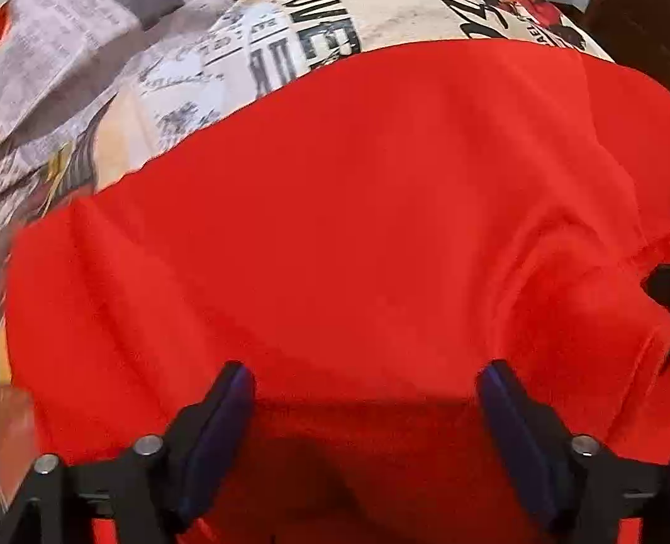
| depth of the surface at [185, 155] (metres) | 0.20 |
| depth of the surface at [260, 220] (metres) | 0.17 |
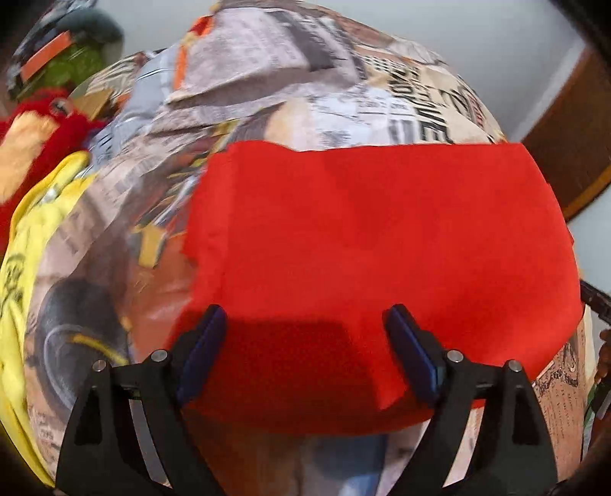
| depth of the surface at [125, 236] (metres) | 0.16 |
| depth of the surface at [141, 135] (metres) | 0.21 |
